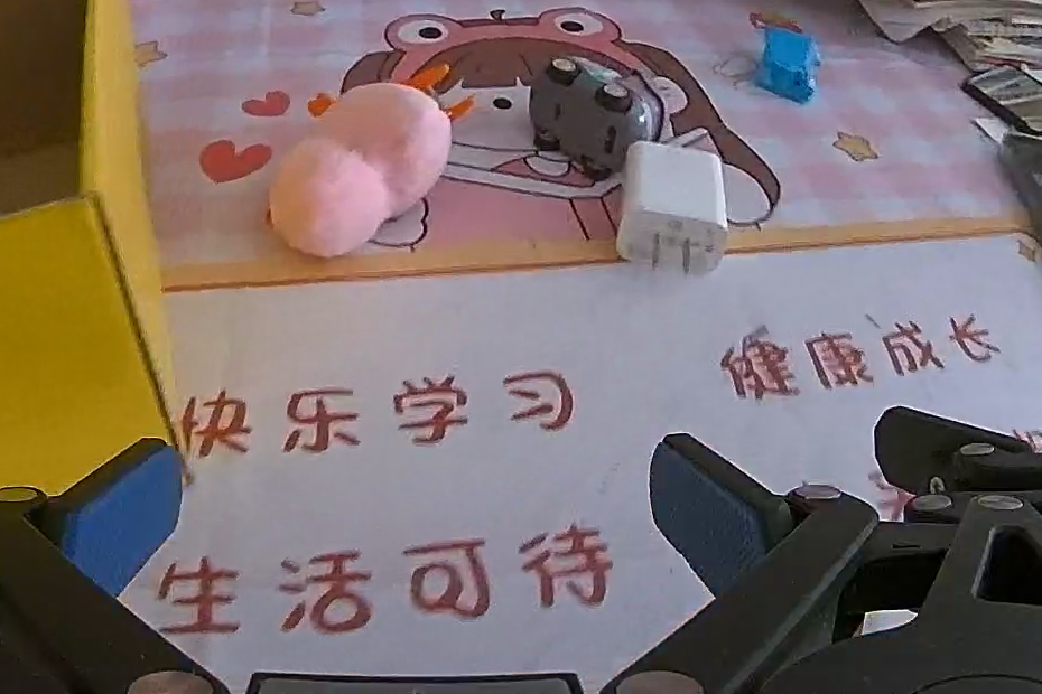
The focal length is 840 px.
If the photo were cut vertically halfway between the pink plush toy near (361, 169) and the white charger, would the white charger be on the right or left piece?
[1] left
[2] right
2
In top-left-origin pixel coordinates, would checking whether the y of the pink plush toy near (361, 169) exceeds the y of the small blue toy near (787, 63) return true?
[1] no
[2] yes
2
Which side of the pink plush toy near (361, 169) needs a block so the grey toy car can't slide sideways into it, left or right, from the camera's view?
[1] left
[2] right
2
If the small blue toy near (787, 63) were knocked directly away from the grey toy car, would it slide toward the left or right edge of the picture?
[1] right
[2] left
1
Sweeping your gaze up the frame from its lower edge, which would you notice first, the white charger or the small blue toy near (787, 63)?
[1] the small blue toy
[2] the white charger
2
